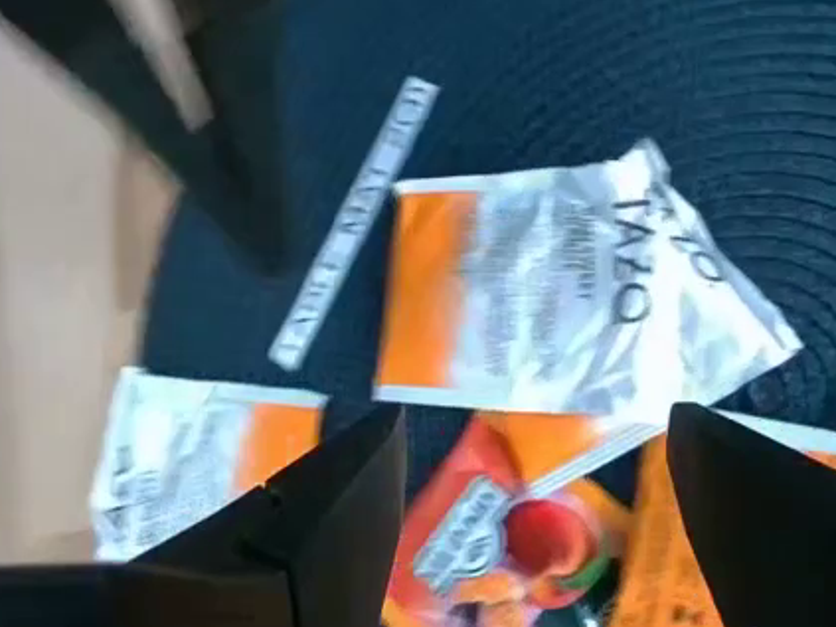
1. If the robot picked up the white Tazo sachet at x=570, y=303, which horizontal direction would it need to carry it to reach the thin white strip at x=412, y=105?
left
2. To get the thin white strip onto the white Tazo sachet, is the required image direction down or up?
down
